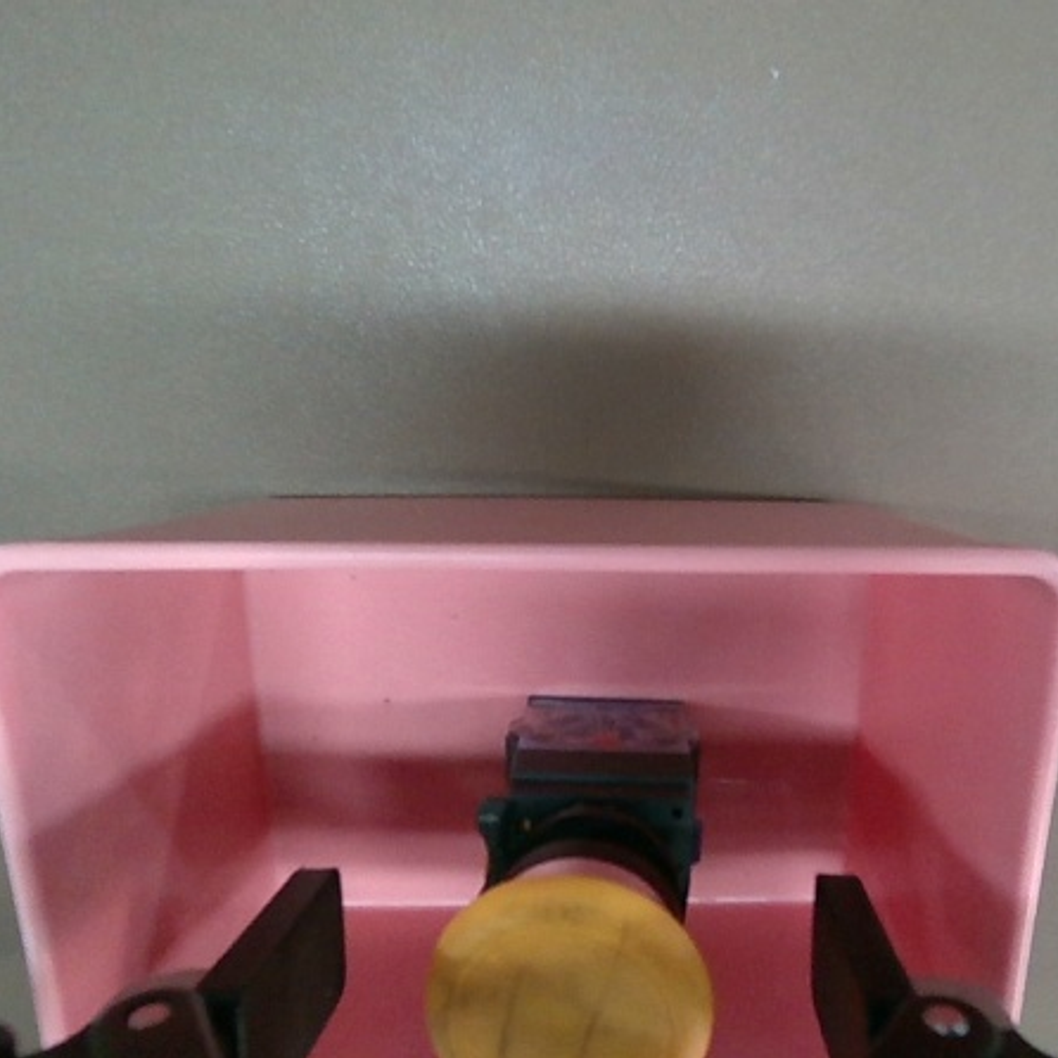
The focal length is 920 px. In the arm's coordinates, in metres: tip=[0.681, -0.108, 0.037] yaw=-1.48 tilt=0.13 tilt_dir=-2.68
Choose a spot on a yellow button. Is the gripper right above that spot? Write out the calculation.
Yellow button: pixel (570, 1009)
Going straight down, the gripper lands at: (586, 907)
Error right in the image ≈ -0.002 m
Error up in the image ≈ 0.013 m (measured parallel to the ground, though from here the point appears below the landing spot)
Image right, in the arm's axes = (cos(yaw), sin(yaw)) = (cos(-1.48), sin(-1.48)) = (0.091, -0.996)
Image up, in the arm's axes = (-sin(yaw), cos(yaw)) = (0.996, 0.091)
Move = error right × image right + error up × image up = -0.002 × (0.091, -0.996) + 0.013 × (0.996, 0.091) = (0.013, 0.003) m
Target = tip + move = (0.681, -0.108) + (0.013, 0.003) = (0.694, -0.105) m
Length of the move = √(0.013² + 0.003²) = 0.013 m
Lined up (within 0.02 m)? 0.013 < 0.02, so yes
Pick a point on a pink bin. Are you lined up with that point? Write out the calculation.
Pink bin: pixel (96, 710)
Going straight down, the gripper lands at: (586, 907)
Error right in the image ≈ -0.070 m
Error up in the image ≈ 0.047 m
Image right, in the arm's axes = (cos(yaw), sin(yaw)) = (cos(-1.48), sin(-1.48)) = (0.091, -0.996)
Image up, in the arm's axes = (-sin(yaw), cos(yaw)) = (0.996, 0.091)
Move = error right × image right + error up × image up = -0.070 × (0.091, -0.996) + 0.047 × (0.996, 0.091) = (0.040, 0.074) m
Target = tip + move = (0.681, -0.108) + (0.040, 0.074) = (0.721, -0.034) m
Length of the move = √(0.040² + 0.074²) = 0.084 m
Lined up (within 0.02 m)? 0.084 ≥ 0.02, so no
